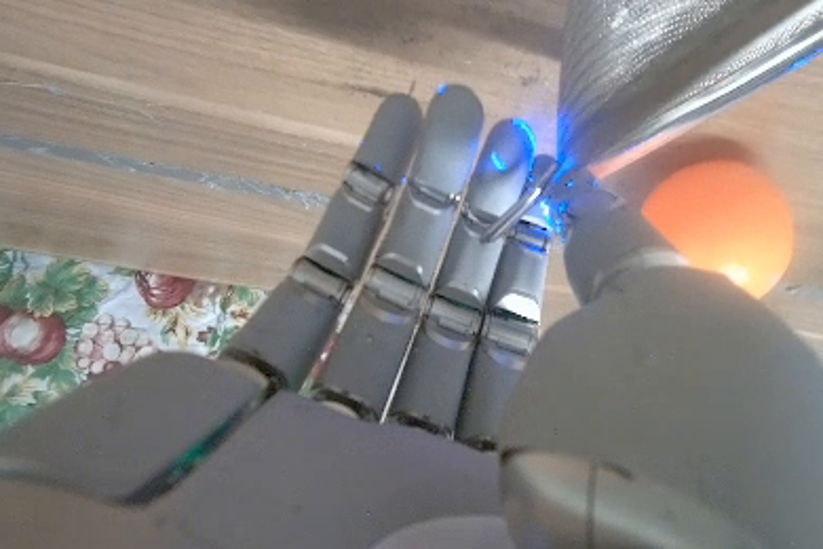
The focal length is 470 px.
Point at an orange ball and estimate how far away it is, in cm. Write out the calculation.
Location: (718, 210)
Edges: (681, 171), (782, 273)
Size in pixels = √((782 - 681)² + (273 - 171)²) = 144 px
Actual size ≈ 6.8 cm
Distance = focal length · actual size / size in pixels = 470 · 6.8 / 144 = 22.2 cm
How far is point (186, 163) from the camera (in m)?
0.307
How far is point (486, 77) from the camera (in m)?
0.212
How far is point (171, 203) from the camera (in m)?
0.365
